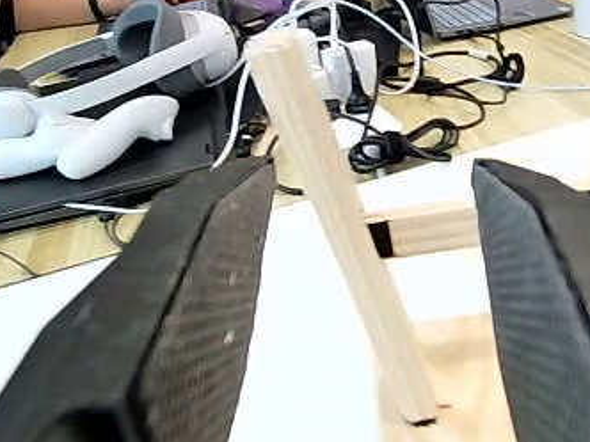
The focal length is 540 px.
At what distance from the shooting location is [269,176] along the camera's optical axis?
3.84 inches

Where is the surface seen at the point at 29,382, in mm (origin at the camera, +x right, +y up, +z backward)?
(-26, -16, -60)

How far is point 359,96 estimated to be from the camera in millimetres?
574

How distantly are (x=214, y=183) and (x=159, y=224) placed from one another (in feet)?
0.040

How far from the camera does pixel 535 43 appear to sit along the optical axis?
683mm

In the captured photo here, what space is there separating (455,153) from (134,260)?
0.475m

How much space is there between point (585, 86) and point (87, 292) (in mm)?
643

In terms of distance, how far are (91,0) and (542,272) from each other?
117.9cm

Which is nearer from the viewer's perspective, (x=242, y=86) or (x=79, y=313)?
(x=79, y=313)

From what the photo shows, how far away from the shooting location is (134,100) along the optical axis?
0.599 metres

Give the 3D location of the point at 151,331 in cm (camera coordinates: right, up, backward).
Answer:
(-1.5, -1.1, -6.2)

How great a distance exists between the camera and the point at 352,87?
1.908 feet

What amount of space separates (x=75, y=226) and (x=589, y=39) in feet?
2.167

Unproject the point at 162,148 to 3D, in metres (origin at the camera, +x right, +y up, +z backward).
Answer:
(-0.133, 0.076, -0.570)

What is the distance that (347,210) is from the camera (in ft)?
0.664

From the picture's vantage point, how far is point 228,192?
0.081m

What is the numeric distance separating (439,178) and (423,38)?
0.360 meters

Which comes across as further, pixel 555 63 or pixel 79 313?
pixel 555 63

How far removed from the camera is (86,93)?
0.562m

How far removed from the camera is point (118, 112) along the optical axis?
0.558 meters
